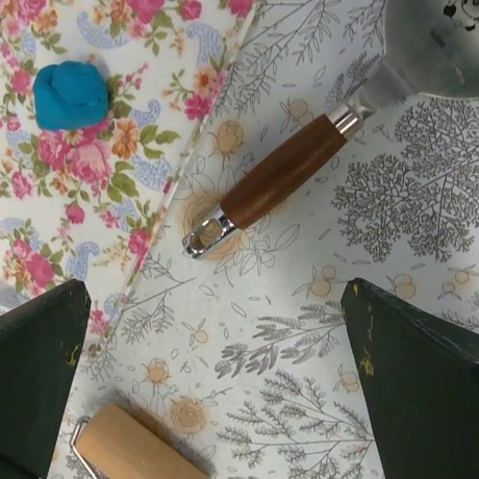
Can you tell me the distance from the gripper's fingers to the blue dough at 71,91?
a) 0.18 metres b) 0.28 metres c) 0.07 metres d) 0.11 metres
a
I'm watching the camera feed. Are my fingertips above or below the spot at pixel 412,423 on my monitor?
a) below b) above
b
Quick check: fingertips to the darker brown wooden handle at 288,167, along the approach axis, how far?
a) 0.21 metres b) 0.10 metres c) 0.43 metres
b
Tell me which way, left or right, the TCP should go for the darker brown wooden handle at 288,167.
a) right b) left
a
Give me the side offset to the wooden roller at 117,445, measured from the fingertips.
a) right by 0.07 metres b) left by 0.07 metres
b
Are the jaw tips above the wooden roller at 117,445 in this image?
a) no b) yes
b
